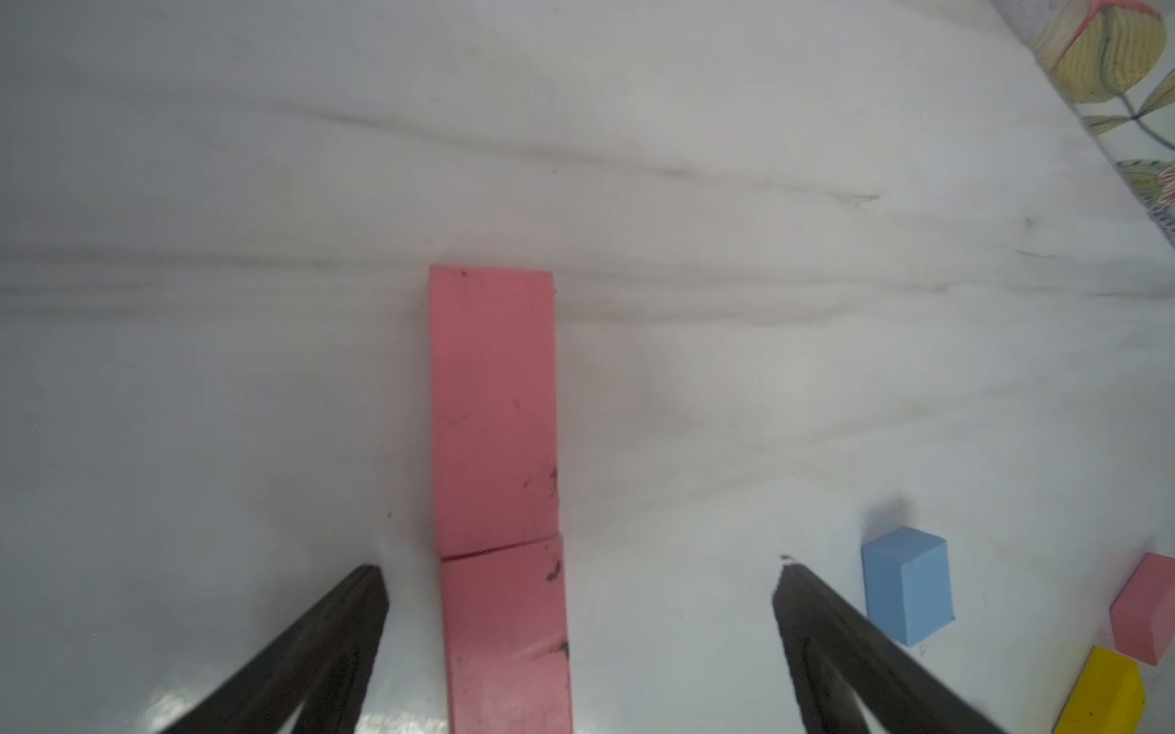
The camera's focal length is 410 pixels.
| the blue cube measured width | 3.2 centimetres |
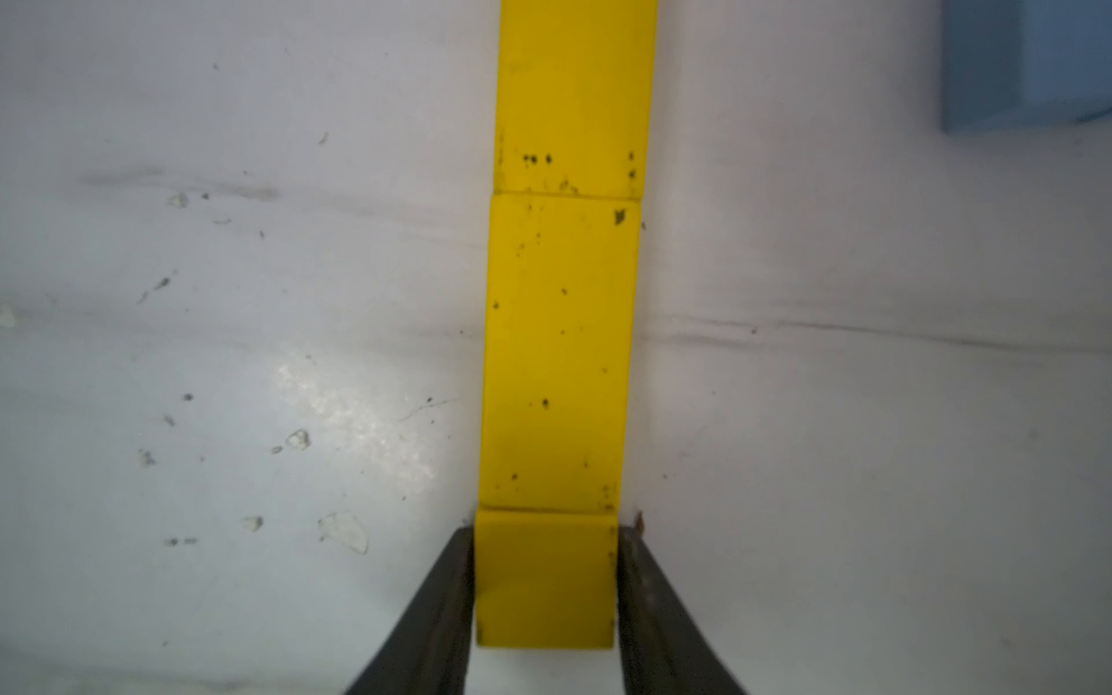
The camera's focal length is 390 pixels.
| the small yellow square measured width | 3.0 centimetres |
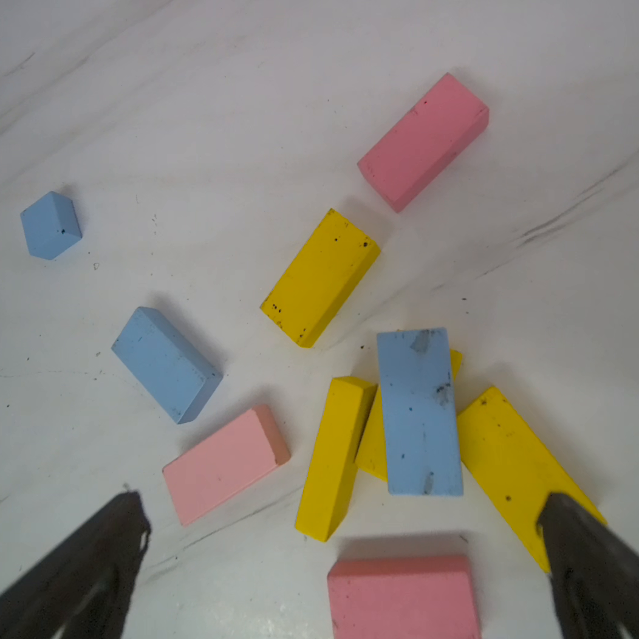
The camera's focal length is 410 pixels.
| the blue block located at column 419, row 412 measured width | 2.9 centimetres |
